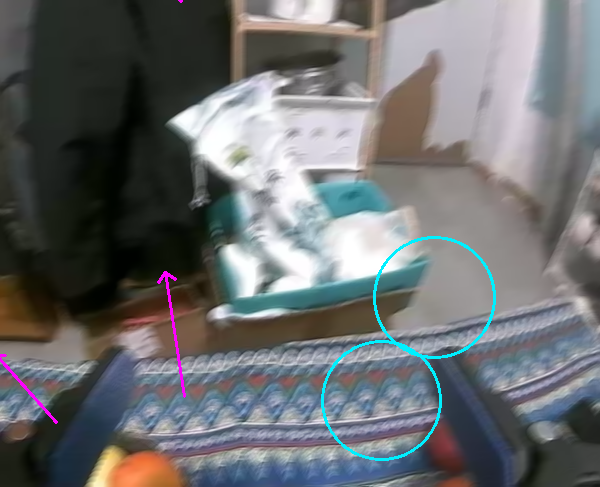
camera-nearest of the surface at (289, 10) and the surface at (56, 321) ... the surface at (289, 10)
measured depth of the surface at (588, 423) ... 37 cm
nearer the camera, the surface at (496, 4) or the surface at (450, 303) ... the surface at (450, 303)
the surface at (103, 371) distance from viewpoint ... 9 cm
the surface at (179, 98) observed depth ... 55 cm
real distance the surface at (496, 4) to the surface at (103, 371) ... 201 cm
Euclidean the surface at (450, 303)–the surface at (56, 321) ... 111 cm
